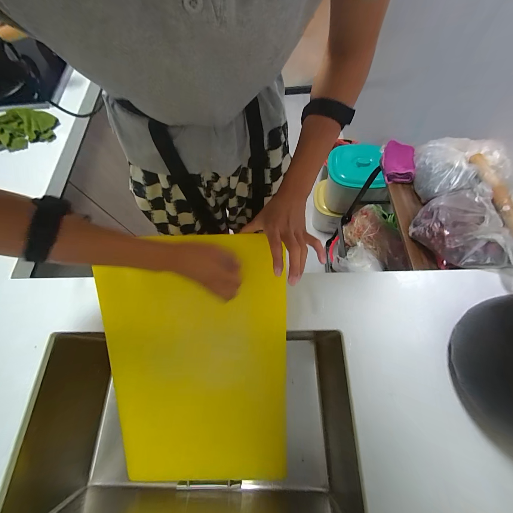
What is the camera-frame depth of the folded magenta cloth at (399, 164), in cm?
60.6
